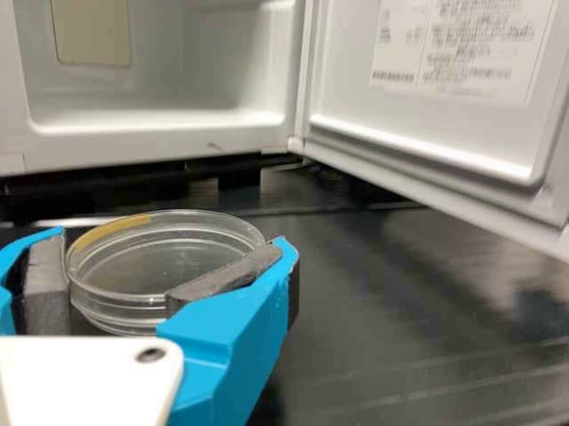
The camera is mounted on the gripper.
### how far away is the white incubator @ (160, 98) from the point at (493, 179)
58.8 centimetres

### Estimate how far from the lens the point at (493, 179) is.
27.7 centimetres

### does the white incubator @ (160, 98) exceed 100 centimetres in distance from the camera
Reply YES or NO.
NO

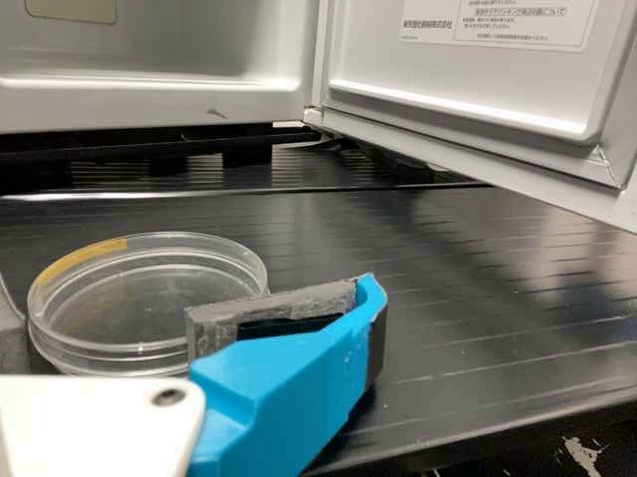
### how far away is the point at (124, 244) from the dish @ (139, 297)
3.4 centimetres

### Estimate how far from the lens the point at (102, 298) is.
20.1 centimetres

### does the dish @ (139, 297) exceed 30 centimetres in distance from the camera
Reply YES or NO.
NO

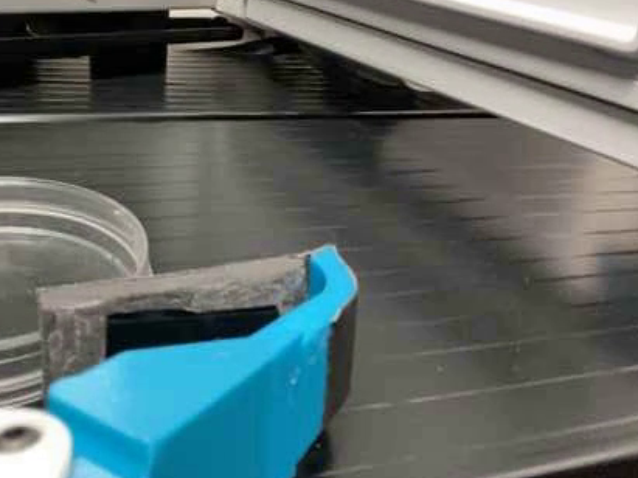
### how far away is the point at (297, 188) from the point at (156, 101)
14.0 centimetres

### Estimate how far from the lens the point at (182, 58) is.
52.3 centimetres

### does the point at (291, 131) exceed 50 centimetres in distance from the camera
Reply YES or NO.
NO

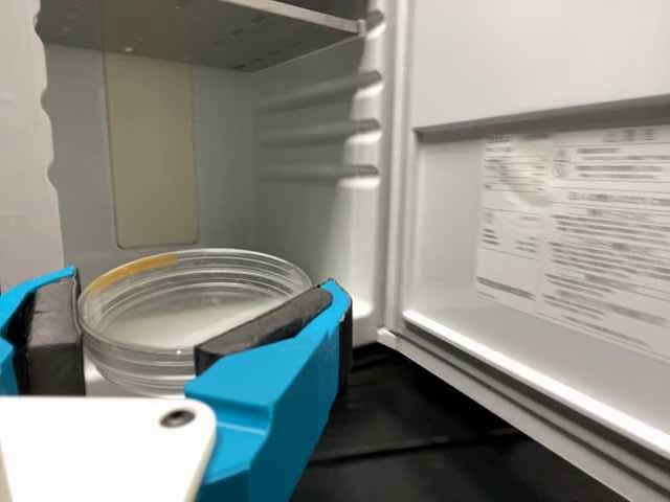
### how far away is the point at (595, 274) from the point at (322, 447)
24.8 centimetres

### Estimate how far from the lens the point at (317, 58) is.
54.0 centimetres

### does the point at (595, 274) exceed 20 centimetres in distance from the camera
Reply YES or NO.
YES

